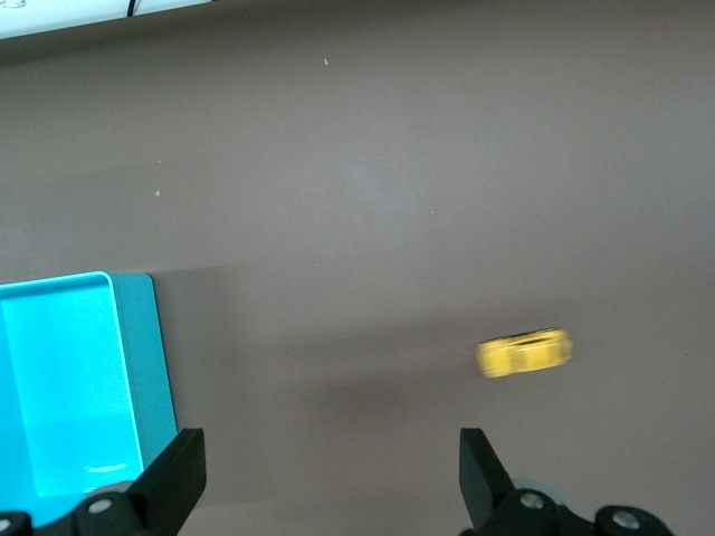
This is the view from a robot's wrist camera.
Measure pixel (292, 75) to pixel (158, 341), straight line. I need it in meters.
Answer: Somewhere around 0.399 meters.
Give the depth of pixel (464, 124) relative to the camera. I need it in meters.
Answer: 0.554 meters.
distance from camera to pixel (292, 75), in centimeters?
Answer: Close to 56.2 centimeters.
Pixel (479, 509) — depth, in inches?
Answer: 4.9 inches, roughly.
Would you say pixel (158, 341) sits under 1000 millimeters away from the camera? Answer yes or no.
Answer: yes
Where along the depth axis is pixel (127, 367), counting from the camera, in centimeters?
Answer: About 50.3 centimeters.
